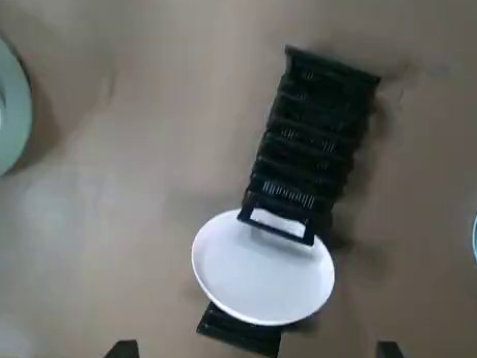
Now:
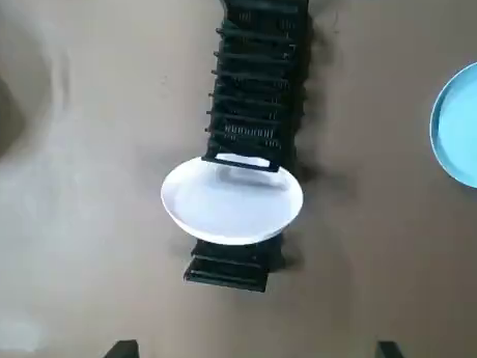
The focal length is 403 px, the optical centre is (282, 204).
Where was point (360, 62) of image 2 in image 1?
[416, 144]
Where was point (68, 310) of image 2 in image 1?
[70, 329]
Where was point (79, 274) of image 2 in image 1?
[87, 296]
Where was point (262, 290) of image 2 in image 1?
[273, 357]
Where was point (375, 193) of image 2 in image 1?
[404, 276]
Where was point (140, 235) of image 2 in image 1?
[157, 270]
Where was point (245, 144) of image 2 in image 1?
[283, 208]
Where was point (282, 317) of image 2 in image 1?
out of view
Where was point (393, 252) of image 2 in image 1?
[410, 336]
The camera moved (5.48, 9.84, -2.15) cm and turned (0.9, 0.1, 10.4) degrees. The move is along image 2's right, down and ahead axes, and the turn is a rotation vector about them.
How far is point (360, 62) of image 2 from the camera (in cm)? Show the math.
Same point in image 1: (416, 144)
Lens distortion: small
Corrected for the turn = (416, 144) rotated by (-0.9, -0.1, -10.4) degrees = (402, 127)
Shift in y = 127 - 62 = 65 px
Pixels from centre = 127 - 204 = -77 px
Depth = (focal length · move down - pixels from centre · move ahead) / shift = (403 · 9.84 - (-77) · (-2.15)) / 65 = (3965.52 - 165.55) / 65 = 3799.97 / 65 = 58.5 cm
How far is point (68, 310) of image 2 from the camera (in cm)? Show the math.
Same point in image 1: (70, 329)
Lens distortion: small
Corrected for the turn = (70, 329) rotated by (-0.9, -0.1, -10.4) degrees = (95, 373)
Shift in y = 373 - 310 = 63 px
Pixels from centre = 373 - 204 = 169 px
Depth = (focal length · move down - pixels from centre · move ahead) / shift = (403 · 9.84 - 169 · (-2.15)) / 63 = (3965.52 - (-363.35)) / 63 = 4328.87 / 63 = 68.7 cm
